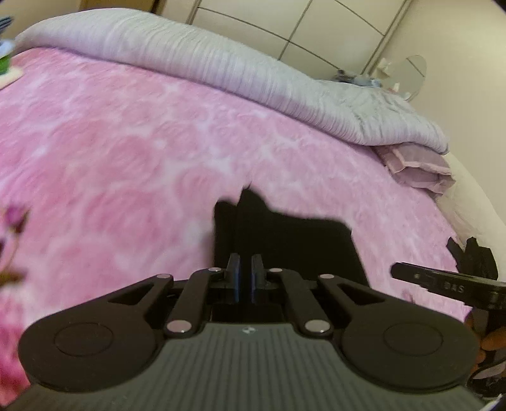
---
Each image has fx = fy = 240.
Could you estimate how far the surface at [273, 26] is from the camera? 1696 mm.
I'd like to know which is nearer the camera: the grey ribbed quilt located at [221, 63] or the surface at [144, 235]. The surface at [144, 235].
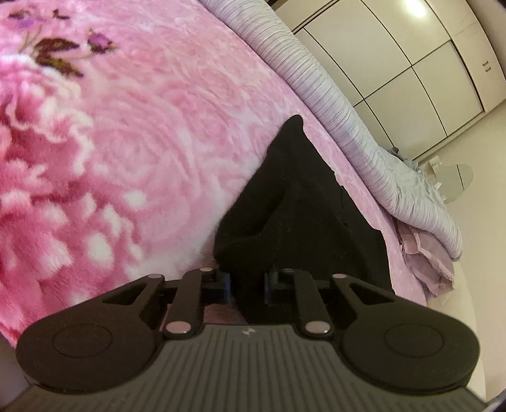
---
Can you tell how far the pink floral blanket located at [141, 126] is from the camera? 163 mm.
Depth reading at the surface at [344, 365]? 45 mm.
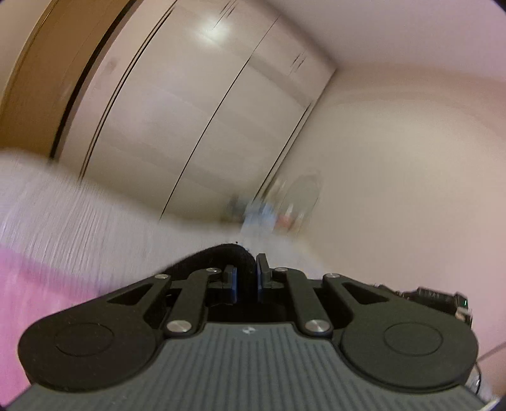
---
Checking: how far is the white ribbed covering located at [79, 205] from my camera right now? 855 mm.
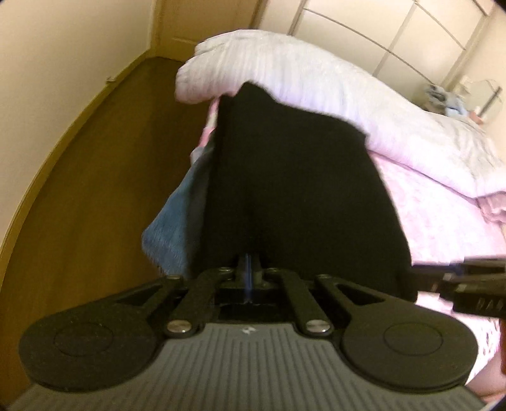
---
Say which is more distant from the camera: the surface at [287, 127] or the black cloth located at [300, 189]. The surface at [287, 127].
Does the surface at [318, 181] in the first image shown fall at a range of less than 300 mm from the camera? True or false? False.
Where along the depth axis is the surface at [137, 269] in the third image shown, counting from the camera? 799 mm.
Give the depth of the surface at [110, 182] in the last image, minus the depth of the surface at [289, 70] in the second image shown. 324 mm.
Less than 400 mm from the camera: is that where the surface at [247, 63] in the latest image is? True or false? False.
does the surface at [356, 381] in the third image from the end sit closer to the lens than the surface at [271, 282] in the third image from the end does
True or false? True.
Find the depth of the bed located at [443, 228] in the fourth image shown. 658 mm.
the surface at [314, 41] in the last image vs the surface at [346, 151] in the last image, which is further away The surface at [314, 41] in the last image.
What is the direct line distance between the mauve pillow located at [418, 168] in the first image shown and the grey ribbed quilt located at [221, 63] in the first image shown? 958 mm.
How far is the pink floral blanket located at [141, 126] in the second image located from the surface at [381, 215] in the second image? 891 mm.
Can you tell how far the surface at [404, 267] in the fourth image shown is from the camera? 188 mm.
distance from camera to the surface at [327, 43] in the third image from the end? 1724 mm.
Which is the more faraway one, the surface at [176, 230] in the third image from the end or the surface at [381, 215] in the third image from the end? The surface at [381, 215] in the third image from the end.
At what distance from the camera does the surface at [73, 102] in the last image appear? 966 mm.
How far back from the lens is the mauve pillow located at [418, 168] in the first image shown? 895 mm.
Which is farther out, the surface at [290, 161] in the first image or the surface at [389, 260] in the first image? The surface at [290, 161] in the first image.
